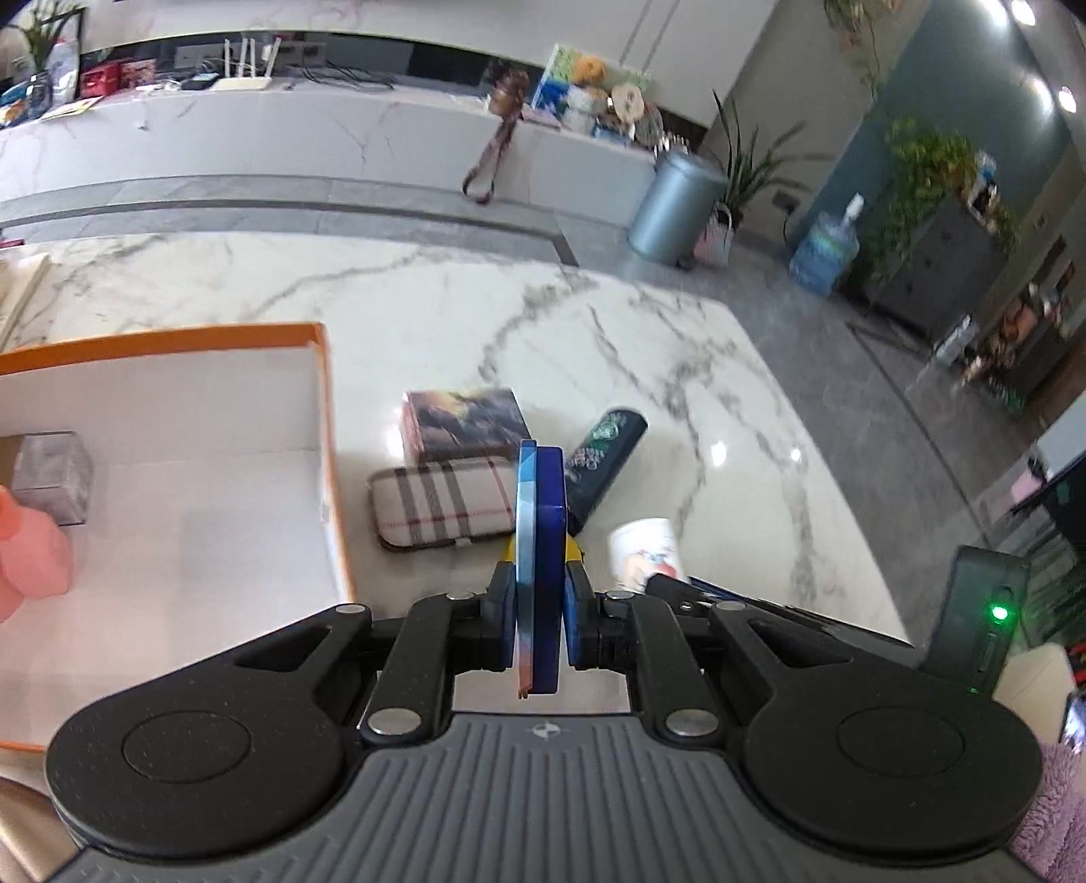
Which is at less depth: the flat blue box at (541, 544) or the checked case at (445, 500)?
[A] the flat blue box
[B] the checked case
A
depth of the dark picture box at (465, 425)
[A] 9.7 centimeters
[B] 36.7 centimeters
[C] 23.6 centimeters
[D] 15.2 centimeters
B
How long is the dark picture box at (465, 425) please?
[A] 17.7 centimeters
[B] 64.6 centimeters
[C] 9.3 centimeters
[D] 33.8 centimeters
C
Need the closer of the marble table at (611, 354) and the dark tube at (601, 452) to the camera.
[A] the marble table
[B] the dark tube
B
